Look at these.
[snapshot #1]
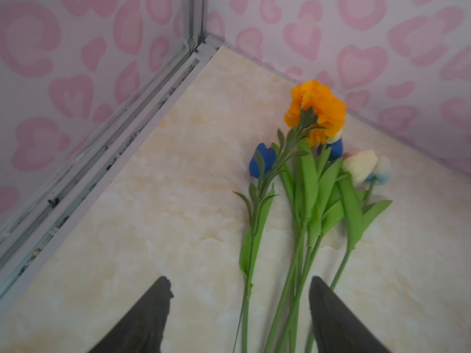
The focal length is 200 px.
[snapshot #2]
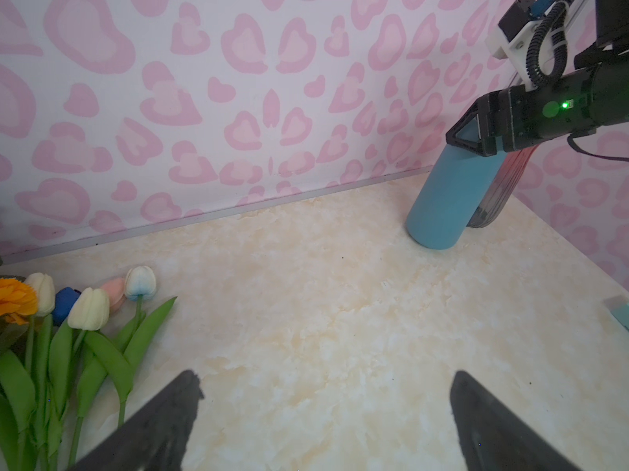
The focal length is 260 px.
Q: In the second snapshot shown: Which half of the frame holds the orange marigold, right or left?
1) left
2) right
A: 1
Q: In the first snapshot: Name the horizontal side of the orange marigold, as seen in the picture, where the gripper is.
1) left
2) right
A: 1
